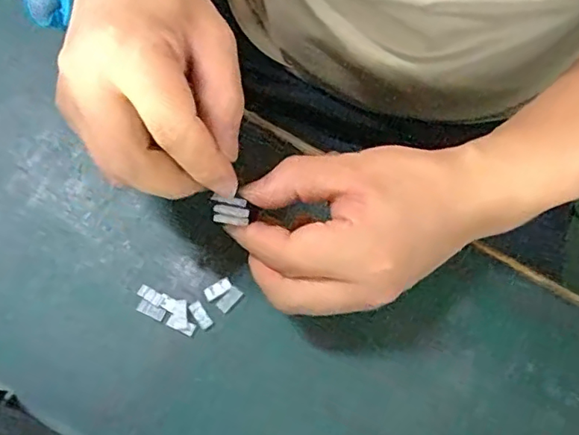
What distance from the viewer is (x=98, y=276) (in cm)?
32.4

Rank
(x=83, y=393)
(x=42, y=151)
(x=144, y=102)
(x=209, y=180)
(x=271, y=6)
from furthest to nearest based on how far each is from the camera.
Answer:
(x=271, y=6) → (x=42, y=151) → (x=83, y=393) → (x=209, y=180) → (x=144, y=102)

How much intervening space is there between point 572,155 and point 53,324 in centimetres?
29.9

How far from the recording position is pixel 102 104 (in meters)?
0.233

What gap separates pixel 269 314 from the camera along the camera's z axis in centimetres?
31.2

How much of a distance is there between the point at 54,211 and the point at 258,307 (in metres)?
0.141

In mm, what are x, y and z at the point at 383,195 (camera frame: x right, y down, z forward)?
(44, -10, 253)

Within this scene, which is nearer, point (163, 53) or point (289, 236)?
point (163, 53)

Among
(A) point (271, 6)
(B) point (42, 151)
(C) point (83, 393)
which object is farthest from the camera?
(A) point (271, 6)

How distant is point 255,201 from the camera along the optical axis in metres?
0.270

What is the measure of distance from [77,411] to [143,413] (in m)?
0.036

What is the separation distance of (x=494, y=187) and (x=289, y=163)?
10.4cm

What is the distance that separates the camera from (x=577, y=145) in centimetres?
27.5

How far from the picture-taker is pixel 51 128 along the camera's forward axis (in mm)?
354

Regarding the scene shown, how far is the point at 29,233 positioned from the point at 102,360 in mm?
93

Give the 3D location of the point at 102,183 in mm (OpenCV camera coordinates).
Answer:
(-117, -21, 342)

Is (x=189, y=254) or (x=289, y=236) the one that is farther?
(x=189, y=254)

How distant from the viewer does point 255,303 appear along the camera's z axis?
1.026 ft

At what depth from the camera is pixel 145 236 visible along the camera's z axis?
1.078 ft

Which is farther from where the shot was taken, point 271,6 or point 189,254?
point 271,6

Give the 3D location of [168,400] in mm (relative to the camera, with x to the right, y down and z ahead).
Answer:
(-65, 98, 296)

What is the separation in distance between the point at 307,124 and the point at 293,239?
0.221 meters

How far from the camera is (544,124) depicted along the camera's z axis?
0.931ft
